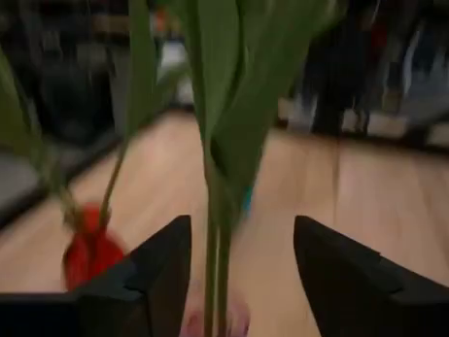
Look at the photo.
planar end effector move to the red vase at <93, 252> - 11.4 centimeters to the left, then 9.3 centimeters down.
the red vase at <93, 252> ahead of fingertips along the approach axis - 12.8 centimeters.
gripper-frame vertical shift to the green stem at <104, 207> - 6.2 centimeters down.
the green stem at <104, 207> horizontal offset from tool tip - 10.9 centimeters to the left.
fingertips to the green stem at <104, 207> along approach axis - 15.1 centimeters.
